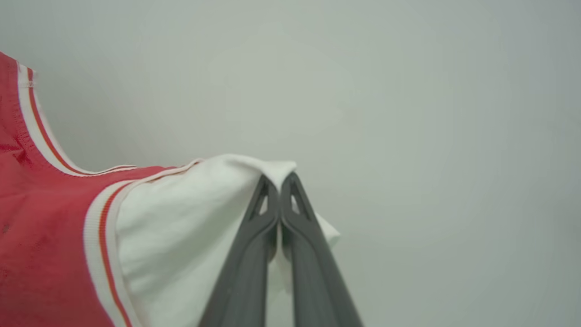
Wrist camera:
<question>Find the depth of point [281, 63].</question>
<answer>33.0 centimeters</answer>
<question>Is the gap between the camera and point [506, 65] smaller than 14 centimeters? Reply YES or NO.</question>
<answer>NO</answer>
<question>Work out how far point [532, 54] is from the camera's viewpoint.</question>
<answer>31.3 centimeters</answer>
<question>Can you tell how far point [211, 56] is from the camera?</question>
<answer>33.5 centimeters</answer>
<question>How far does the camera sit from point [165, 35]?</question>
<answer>33.2 centimeters</answer>
